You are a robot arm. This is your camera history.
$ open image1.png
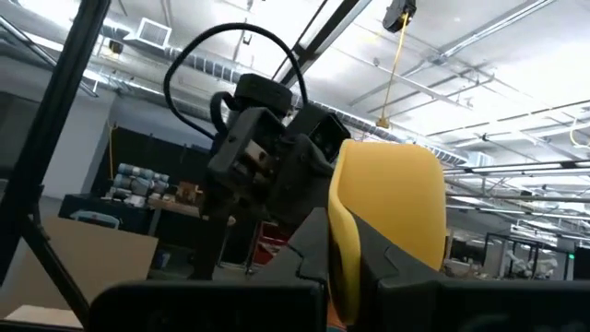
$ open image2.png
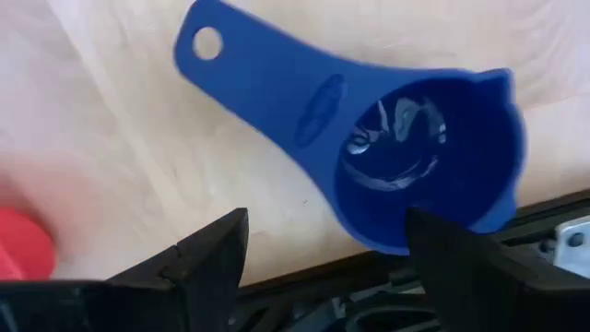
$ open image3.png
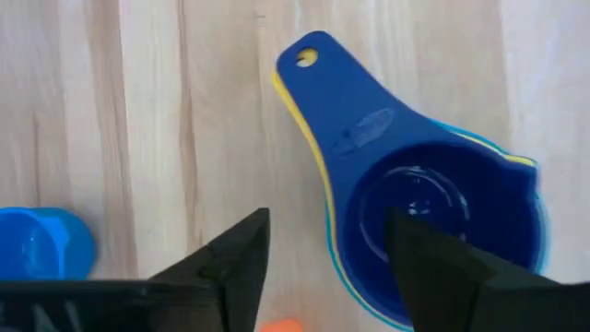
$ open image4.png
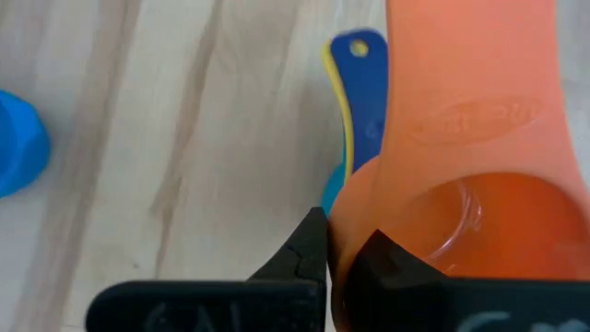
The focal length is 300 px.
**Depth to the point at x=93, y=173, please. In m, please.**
0.18

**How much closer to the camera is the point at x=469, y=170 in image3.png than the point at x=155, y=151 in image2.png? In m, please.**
0.02

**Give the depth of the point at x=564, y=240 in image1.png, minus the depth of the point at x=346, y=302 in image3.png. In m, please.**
4.51

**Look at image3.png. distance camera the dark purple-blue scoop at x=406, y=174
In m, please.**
0.14

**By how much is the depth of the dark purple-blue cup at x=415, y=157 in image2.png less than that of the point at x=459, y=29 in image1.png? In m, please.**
2.49

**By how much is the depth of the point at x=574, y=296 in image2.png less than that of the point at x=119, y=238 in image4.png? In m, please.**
0.13

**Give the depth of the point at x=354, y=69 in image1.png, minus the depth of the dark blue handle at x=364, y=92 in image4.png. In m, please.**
3.49

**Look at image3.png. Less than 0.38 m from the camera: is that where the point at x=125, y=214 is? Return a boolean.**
True

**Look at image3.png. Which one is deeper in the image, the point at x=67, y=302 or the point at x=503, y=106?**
point at x=503, y=106

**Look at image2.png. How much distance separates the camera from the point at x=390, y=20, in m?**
0.13

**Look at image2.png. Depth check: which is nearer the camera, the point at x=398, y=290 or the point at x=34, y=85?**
point at x=34, y=85

